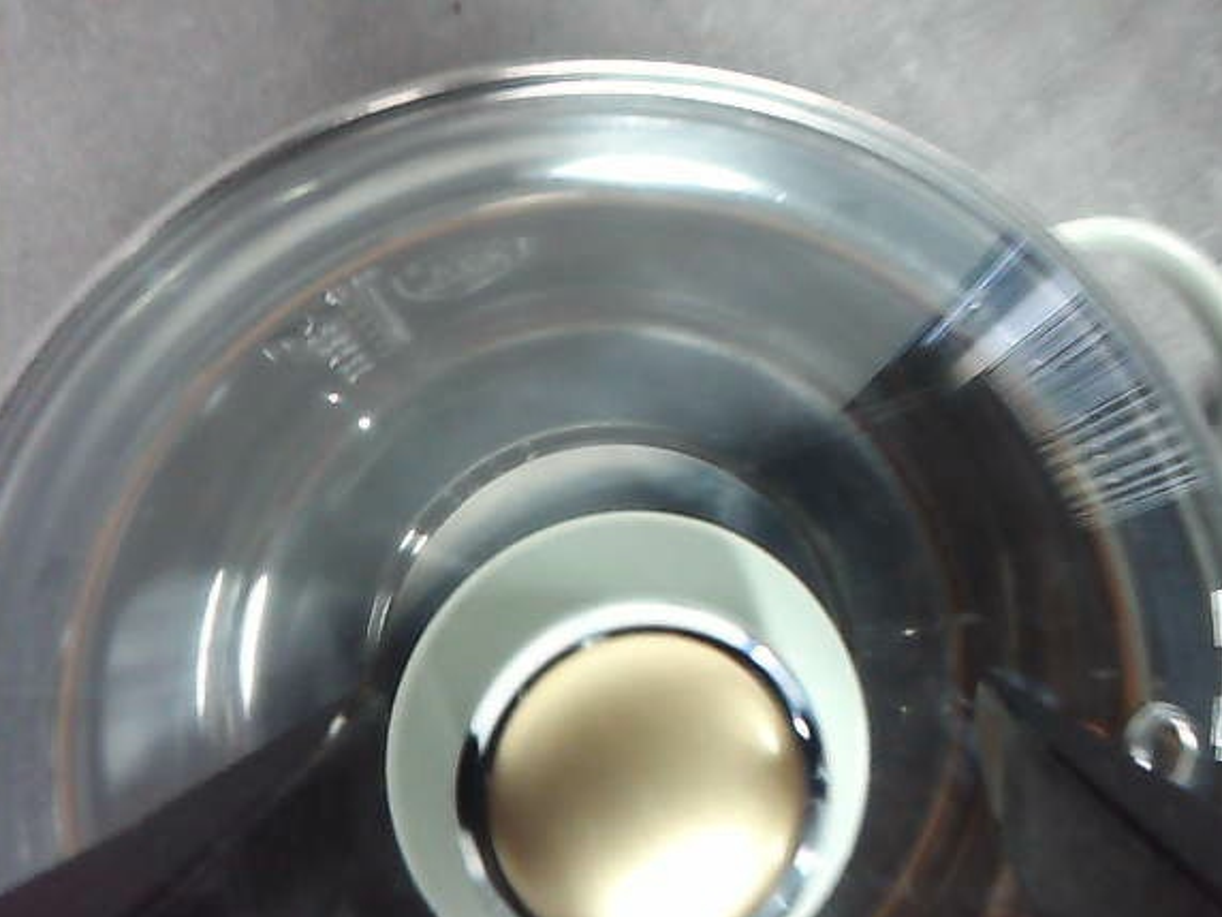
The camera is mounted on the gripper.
Q: How wide must the gripper open to fit around the lid knob (millimetres)? A rough figure will do. Digits only.
A: 39
Q: Range to the lid knob (millimetres)? A rough figure will do. Digits only.
A: 116
